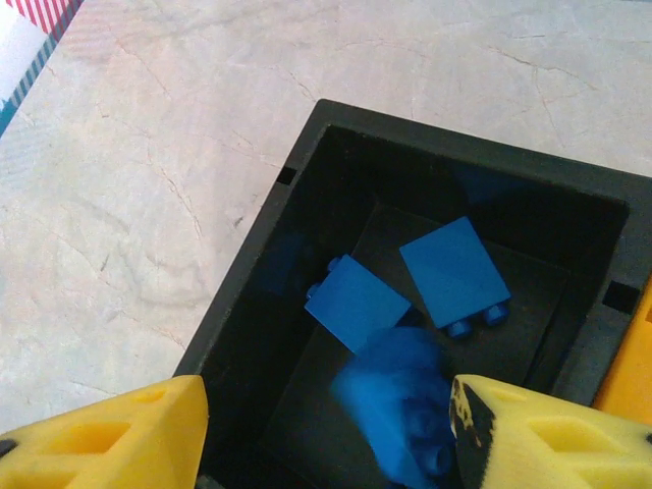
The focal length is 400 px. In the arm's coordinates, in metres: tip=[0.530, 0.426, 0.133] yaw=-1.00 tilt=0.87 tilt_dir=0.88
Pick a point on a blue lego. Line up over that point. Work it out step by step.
Blue lego: at (460, 284)
Where the gripper would land: (377, 395)
Offset right in the image ~ 0.031 m
Offset up in the image ~ 0.042 m
Image right, in the arm's axes = (cos(yaw), sin(yaw)) = (cos(-1.00), sin(-1.00)) = (0.540, -0.841)
Image up, in the arm's axes = (-sin(yaw), cos(yaw)) = (0.841, 0.540)
Move = offset right * image right + offset up * image up = 0.031 * (0.540, -0.841) + 0.042 * (0.841, 0.540) = (0.052, -0.003) m
New position = tip + move = (0.530, 0.426) + (0.052, -0.003) = (0.582, 0.423) m
Length of the move = sqrt(0.052**2 + (-0.003)**2) = 0.052 m
Lined up to begin with (within 0.02 m)? 0.052 >= 0.02, so no
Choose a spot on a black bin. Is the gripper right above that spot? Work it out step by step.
Black bin: at (370, 180)
Where the gripper would land: (377, 395)
Offset right in the image ~ -0.004 m
Offset up in the image ~ 0.096 m
Image right, in the arm's axes = (cos(yaw), sin(yaw)) = (cos(-1.00), sin(-1.00)) = (0.540, -0.841)
Image up, in the arm's axes = (-sin(yaw), cos(yaw)) = (0.841, 0.540)
Move = offset right * image right + offset up * image up = -0.004 * (0.540, -0.841) + 0.096 * (0.841, 0.540) = (0.079, 0.055) m
New position = tip + move = (0.530, 0.426) + (0.079, 0.055) = (0.609, 0.481) m
Length of the move = sqrt(0.079**2 + 0.055**2) = 0.096 m
Lined up (within 0.02 m)? 0.096 >= 0.02, so no
